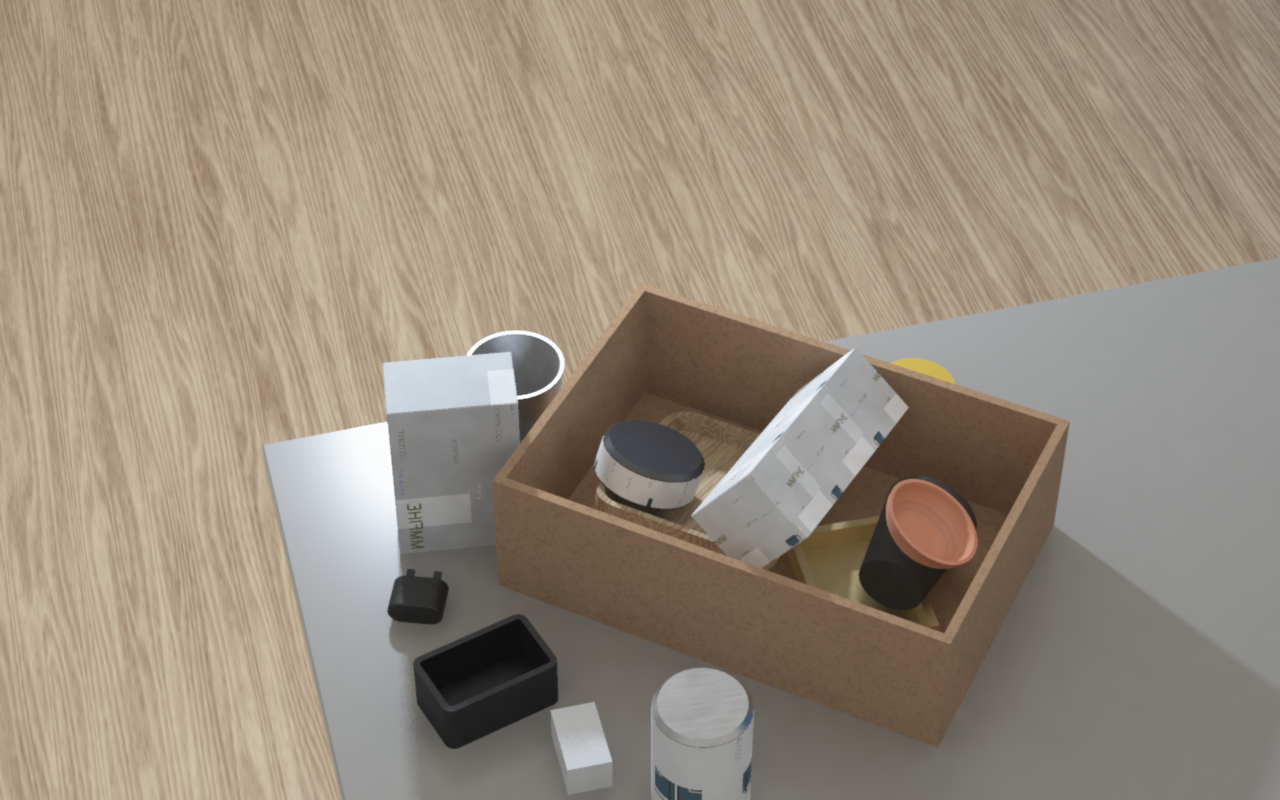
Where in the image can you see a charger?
(418, 598)

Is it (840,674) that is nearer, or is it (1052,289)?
(840,674)

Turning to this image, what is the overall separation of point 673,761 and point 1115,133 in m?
2.389

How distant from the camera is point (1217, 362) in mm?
2295

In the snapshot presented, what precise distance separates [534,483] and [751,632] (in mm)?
222

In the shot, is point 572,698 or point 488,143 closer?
point 572,698

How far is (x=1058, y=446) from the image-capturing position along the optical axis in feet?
6.752

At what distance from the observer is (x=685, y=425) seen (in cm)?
221.4

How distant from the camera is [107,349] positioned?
3.699 metres

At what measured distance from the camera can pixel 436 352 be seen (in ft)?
12.113

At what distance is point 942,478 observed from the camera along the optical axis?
7.105 feet

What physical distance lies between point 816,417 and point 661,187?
1.956 m

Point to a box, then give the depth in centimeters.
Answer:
[449,446], 205.3 centimeters

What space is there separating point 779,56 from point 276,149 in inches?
32.33

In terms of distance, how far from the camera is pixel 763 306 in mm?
3761

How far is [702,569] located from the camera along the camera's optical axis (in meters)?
1.976

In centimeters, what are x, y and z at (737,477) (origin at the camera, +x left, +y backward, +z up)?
(-7.4, -198.3, -5.9)

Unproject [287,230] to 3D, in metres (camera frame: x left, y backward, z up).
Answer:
(0.525, -3.887, 0.253)

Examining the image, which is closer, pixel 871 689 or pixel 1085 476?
pixel 871 689
